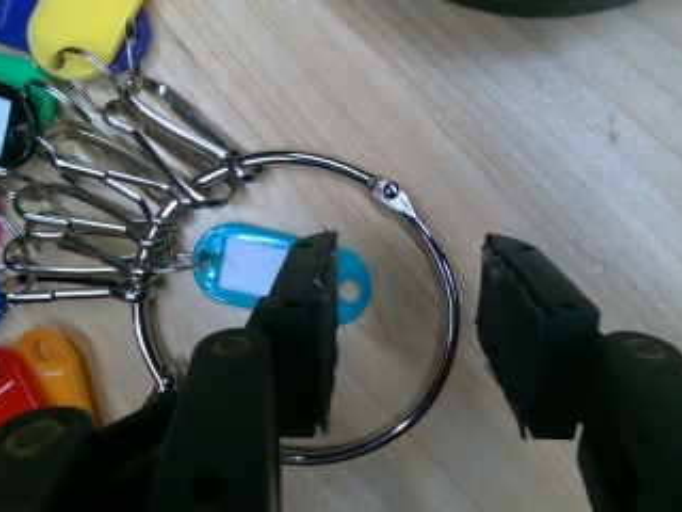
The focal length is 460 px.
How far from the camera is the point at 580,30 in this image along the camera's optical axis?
4.57 inches

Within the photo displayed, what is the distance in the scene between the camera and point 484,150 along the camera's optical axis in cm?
12.3

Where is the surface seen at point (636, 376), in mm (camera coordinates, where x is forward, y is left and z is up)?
(60, -40, -16)

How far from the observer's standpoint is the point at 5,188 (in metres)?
0.131

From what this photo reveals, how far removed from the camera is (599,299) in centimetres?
12.6

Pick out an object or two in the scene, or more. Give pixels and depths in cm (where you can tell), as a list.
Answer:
- large metal ring [386,190]
- light-blue tag [233,265]: 12.9 cm

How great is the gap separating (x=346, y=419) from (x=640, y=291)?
0.299 feet

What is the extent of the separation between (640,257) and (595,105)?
43 mm

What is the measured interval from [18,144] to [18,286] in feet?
0.128

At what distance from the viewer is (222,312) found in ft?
0.438

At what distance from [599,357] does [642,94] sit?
8.8 cm

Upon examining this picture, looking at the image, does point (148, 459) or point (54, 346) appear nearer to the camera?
point (148, 459)

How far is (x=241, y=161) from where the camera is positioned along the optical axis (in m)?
0.125

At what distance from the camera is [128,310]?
135 millimetres

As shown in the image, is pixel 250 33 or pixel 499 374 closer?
pixel 499 374

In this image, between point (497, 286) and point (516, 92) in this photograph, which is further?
point (516, 92)

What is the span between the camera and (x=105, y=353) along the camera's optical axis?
0.137 meters

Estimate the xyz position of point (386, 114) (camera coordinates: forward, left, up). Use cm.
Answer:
(12.4, -1.3, 3.8)
